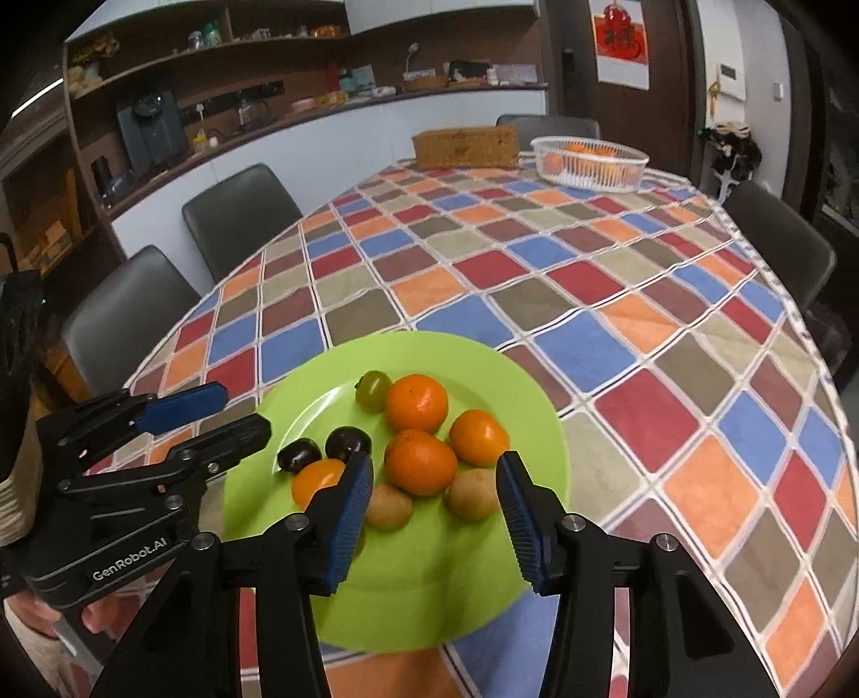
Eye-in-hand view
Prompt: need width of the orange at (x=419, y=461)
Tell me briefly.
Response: Something like 1.5 in.

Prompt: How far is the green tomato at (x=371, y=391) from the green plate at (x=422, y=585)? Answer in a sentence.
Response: I get 5.1 in.

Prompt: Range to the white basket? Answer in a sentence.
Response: It's 19.3 in away.

